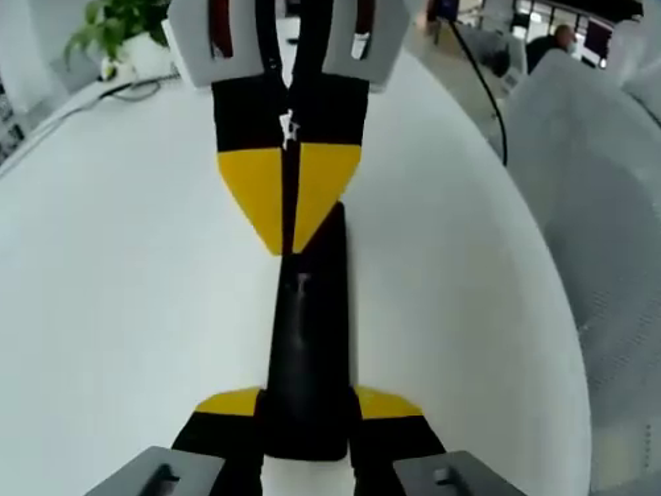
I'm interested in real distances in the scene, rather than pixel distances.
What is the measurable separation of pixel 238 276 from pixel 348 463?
123mm

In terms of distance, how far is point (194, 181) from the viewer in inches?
8.70

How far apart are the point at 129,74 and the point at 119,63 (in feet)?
0.150

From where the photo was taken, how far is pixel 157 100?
14.50 inches

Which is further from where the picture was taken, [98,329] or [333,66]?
[98,329]

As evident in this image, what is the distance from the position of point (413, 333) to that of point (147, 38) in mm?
698

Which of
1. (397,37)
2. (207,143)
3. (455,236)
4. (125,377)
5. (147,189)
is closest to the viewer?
(397,37)

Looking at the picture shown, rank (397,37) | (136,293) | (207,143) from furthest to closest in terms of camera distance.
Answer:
(207,143) > (136,293) > (397,37)

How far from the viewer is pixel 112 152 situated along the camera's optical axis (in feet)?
0.880

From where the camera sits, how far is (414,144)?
262 millimetres

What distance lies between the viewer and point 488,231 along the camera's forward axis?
0.633 feet

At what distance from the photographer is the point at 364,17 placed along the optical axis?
0.067 m

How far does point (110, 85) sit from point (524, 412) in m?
1.089

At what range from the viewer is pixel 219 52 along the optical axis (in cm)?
6.2

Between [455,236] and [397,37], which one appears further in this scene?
[455,236]

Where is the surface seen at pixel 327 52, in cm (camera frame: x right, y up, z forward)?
(0.0, 5.9, 6.9)

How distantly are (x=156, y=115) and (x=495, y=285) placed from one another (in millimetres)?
459

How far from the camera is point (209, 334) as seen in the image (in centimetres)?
14.0

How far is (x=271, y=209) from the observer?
92 mm

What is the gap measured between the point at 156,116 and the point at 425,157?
37.0 cm

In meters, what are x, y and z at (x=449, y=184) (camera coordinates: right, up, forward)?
(0.104, 0.055, 0.224)

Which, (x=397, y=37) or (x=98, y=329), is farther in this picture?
(x=98, y=329)

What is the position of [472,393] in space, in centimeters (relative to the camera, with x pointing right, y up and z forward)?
(7.8, -7.8, 12.2)
